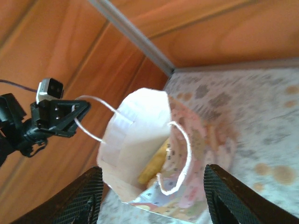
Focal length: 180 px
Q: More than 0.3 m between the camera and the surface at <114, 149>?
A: Yes.
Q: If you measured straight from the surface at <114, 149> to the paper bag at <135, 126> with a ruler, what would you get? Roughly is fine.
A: About 0.07 m.
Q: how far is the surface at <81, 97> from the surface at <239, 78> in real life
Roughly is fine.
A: About 0.54 m.
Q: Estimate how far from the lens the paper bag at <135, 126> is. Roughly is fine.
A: About 0.43 m.
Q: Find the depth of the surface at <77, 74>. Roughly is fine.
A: About 0.65 m.
